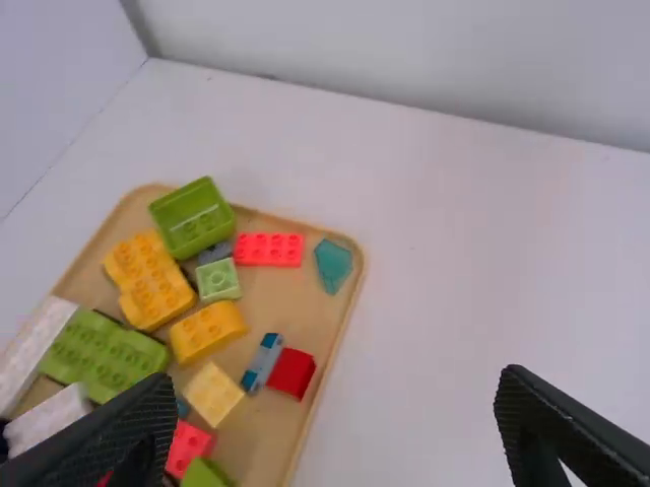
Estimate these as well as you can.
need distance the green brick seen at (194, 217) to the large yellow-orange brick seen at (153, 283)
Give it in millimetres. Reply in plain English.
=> Straight line: 75 millimeters.
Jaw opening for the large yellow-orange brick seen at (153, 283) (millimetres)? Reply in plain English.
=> 55 millimeters or so.
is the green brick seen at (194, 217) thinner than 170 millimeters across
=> Yes
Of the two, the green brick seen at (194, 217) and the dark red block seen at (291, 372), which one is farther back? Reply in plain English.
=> The more distant is the green brick.
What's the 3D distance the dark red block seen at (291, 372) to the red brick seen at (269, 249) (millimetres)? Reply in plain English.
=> Estimated: 123 millimeters.
